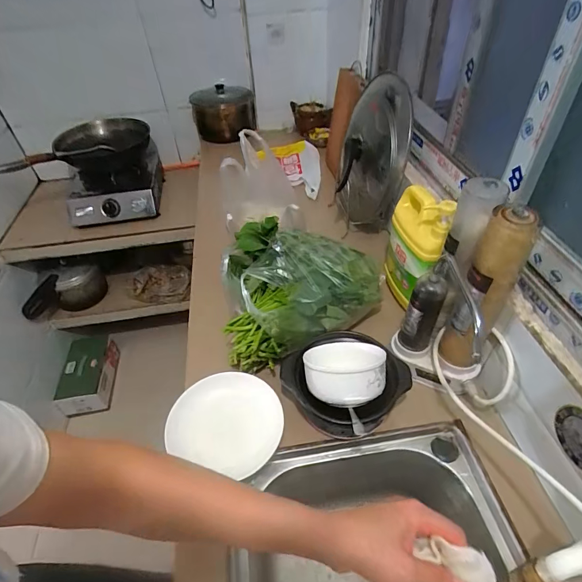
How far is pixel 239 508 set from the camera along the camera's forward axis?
0.33 m

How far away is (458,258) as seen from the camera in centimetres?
53.5

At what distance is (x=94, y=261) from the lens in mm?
1563

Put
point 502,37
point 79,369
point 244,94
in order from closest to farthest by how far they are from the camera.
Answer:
point 502,37, point 244,94, point 79,369

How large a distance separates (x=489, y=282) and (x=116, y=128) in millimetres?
1423

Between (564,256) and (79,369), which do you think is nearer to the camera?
(564,256)

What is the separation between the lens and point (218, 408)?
0.62m

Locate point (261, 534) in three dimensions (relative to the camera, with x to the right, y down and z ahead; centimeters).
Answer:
(-2.6, 21.6, 33.2)

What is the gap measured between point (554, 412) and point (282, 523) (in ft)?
1.27

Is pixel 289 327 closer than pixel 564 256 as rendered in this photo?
No

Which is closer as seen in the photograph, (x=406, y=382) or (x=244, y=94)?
(x=406, y=382)

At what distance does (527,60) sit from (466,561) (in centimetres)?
70.9

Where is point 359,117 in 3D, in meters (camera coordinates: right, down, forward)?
(0.161, -0.411, 0.882)

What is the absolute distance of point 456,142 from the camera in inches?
27.70

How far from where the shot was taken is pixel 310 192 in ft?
3.58

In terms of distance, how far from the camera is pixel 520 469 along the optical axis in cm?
54.6

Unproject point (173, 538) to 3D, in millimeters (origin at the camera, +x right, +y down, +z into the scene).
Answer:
(-109, 230, 347)

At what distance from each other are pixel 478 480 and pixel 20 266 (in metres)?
1.51

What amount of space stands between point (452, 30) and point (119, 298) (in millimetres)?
1559

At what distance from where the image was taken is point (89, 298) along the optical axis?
146.1 centimetres

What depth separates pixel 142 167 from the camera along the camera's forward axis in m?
1.37

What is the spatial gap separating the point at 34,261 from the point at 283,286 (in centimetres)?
114.3

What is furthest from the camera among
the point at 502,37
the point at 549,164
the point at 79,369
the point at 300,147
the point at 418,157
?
the point at 79,369
